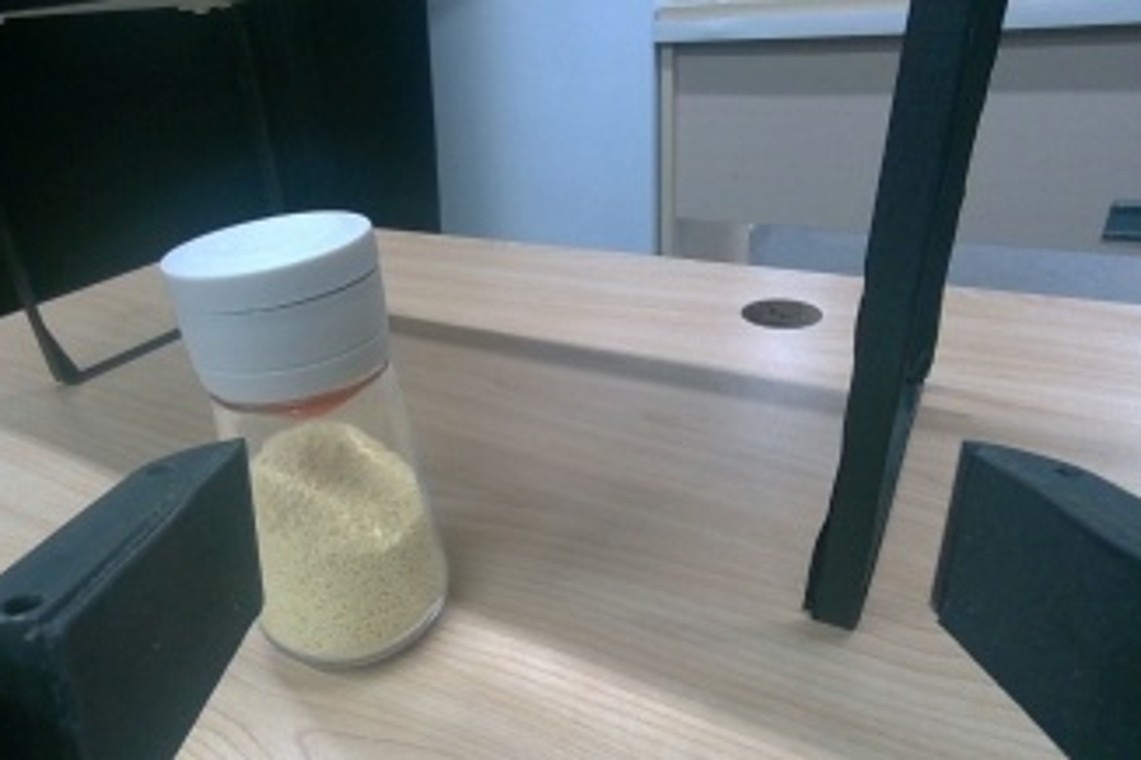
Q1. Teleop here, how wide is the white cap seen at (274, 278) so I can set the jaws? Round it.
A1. 6 cm

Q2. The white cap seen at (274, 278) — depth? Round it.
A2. 23 cm

